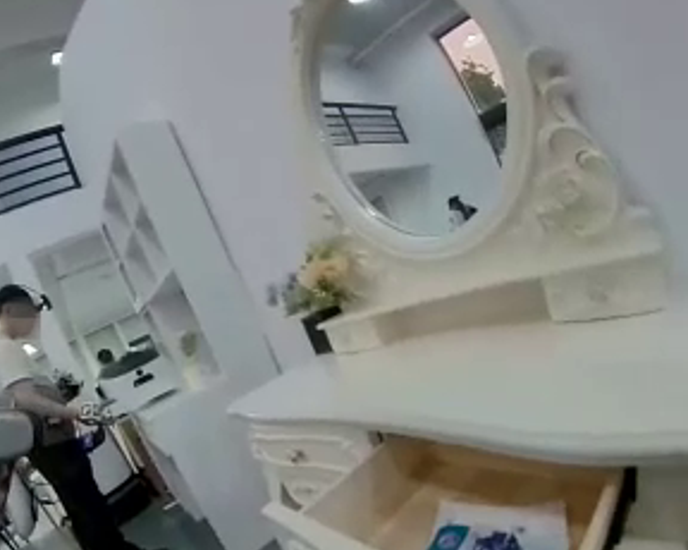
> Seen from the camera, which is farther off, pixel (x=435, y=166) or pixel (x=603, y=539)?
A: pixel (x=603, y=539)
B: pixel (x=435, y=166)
B
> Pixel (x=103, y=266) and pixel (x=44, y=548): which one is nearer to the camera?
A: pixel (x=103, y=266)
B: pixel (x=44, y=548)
B
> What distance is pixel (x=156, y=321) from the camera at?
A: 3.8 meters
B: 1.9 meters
B
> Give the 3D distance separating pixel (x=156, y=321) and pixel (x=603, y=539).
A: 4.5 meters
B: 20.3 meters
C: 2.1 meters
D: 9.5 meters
C
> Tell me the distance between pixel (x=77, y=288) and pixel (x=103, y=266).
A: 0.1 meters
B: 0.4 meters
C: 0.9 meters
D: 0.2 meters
B
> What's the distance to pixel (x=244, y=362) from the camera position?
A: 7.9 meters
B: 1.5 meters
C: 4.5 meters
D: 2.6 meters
B
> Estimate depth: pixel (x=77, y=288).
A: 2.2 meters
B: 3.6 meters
B
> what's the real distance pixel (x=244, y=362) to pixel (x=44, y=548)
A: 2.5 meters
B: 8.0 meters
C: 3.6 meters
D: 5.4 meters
A
